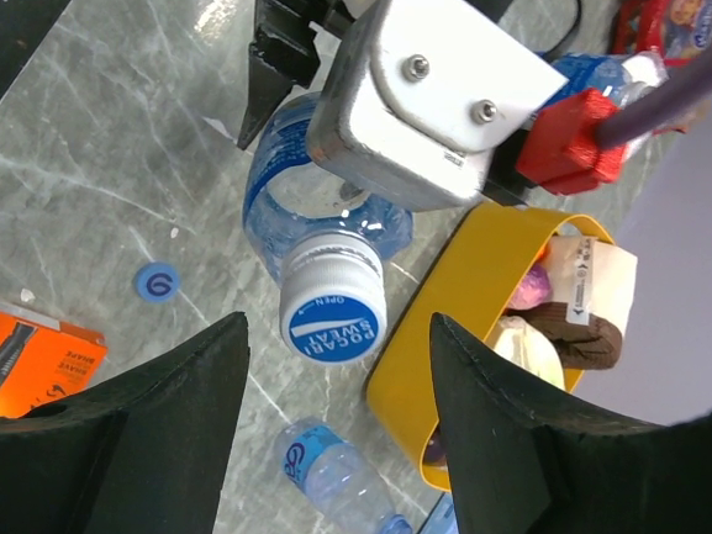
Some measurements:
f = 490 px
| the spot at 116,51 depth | 31.1 centimetres |
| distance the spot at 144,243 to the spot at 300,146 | 24.0 centimetres |
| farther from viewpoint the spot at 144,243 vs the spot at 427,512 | The spot at 427,512 |
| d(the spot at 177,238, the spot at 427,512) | 57.7 centimetres |
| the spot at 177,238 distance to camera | 37.5 centimetres |
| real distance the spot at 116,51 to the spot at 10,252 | 14.9 centimetres |
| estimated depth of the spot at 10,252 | 31.6 centimetres |
